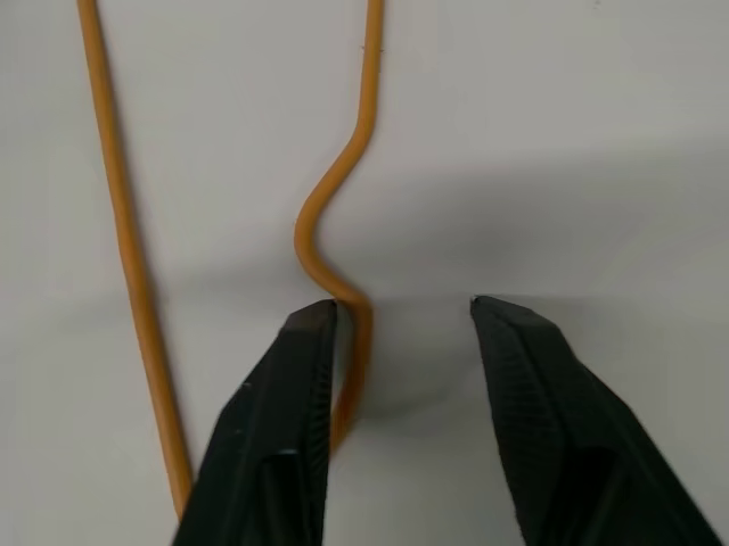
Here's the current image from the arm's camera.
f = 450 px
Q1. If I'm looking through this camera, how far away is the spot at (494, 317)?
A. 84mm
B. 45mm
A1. A

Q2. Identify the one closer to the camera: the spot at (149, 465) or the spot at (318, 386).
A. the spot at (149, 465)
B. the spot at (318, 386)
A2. B

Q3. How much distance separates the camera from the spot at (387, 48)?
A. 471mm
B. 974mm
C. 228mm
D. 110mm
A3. D

